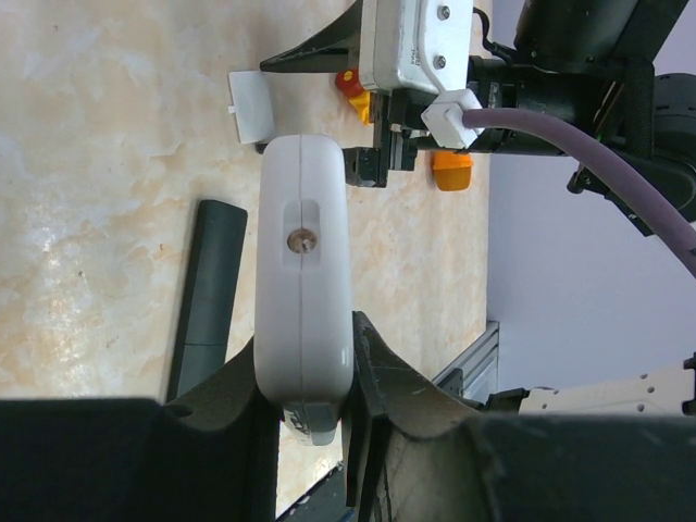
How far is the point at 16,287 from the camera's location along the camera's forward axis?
8.52 inches

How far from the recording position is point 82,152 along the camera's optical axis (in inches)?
9.40

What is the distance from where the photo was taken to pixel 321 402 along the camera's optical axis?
0.086 meters

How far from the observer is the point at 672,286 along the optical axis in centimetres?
75.8

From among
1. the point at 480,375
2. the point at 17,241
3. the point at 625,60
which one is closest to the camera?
the point at 17,241

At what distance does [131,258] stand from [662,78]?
0.329m

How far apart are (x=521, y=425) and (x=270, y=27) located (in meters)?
0.371

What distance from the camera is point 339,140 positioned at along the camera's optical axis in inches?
17.17

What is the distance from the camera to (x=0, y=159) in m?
0.207

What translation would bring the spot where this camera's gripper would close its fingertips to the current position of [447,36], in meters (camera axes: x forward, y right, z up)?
(0.051, 0.051, 0.114)

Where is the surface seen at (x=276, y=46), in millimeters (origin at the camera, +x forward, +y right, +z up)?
(357, -55, 165)

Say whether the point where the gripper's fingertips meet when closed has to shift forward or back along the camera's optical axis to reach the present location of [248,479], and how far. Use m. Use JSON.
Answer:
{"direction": "back", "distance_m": 0.082}

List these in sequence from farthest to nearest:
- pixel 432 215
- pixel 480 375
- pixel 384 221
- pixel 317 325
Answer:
1. pixel 480 375
2. pixel 432 215
3. pixel 384 221
4. pixel 317 325

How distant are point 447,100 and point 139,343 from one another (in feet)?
0.716

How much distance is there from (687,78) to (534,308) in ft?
2.100

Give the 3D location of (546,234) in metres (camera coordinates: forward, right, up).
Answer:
(0.842, 0.345, 0.047)

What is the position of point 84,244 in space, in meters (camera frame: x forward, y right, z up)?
(0.243, -0.142, 0.009)

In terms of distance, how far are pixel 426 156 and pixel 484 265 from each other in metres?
0.310

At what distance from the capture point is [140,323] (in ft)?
0.905

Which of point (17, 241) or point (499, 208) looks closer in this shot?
point (17, 241)

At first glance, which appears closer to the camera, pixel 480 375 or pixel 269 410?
pixel 269 410

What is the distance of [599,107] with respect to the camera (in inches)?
10.94

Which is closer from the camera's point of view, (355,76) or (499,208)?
(355,76)

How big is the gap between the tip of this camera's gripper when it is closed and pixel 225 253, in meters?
0.182

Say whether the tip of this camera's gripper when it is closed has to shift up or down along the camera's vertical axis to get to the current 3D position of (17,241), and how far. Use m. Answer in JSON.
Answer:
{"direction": "up", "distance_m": 0.029}

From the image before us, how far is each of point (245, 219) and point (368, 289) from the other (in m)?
0.209

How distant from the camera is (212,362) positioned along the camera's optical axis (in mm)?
312
